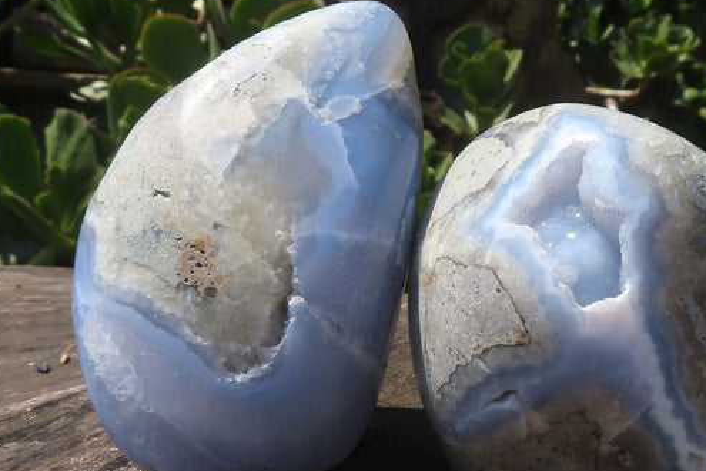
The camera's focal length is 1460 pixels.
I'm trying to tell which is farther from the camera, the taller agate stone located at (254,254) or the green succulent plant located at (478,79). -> the green succulent plant
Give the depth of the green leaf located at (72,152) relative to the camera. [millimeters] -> roughly 577 mm
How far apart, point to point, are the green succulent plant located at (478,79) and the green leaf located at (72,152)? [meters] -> roughly 0.172 m
